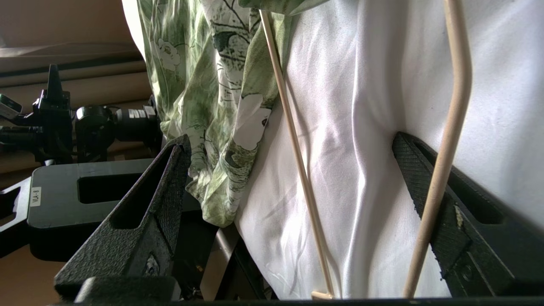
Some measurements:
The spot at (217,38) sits 7.9 in from the camera.
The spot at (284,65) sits 6.3 in from the camera.
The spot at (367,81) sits 4.4 in from the camera.
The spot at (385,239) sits 4.8 in from the camera.
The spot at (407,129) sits 4.1 in from the camera.
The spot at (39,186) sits 15.5 in from the camera.
